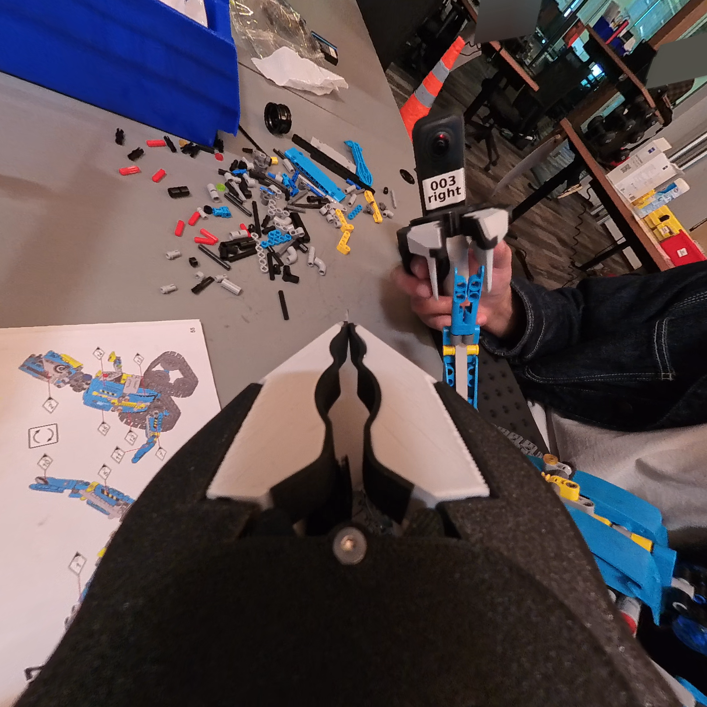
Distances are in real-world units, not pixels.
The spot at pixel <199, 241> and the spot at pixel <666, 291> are fifty-four centimetres apart.
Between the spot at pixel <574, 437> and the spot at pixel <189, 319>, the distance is forty-nine centimetres.
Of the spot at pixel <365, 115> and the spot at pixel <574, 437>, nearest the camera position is the spot at pixel <574, 437>.
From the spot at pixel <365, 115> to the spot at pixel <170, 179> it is forty-four centimetres.
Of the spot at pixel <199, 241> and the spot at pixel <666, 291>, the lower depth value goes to the spot at pixel <199, 241>.
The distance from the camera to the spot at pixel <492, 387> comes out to thirty-seven centimetres.
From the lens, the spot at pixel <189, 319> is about twenty-three centimetres away.
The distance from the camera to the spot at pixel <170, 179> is twenty-eight centimetres.
